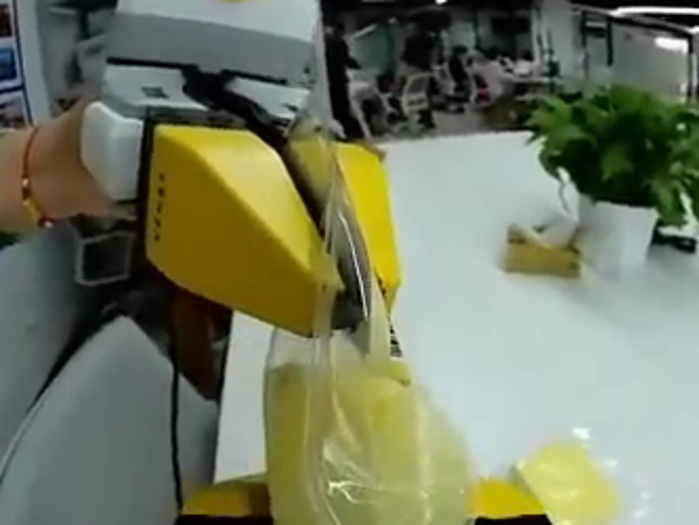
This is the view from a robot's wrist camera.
The spot at pixel (494,269) sits 29.2 inches from the camera.
The distance of the spot at pixel (452,265) from the spot at pixel (189,55) is about 26.8 inches.
The estimated distance from the spot at pixel (494,269) to the spot at pixel (643,326) is 11.0 inches.
The distance between the camera and the spot at pixel (452,265) comes out to 30.3 inches.
When the spot at pixel (189,55) and the spot at pixel (185,439) are compared by camera distance, the farther is the spot at pixel (185,439).
Looking through the camera, the spot at pixel (643,326) is about 21.2 inches away.
A straight line from the spot at pixel (456,267) to the spot at pixel (446,408) would be 13.4 inches long.
From where the picture was taken, the spot at pixel (446,408) is about 18.5 inches away.
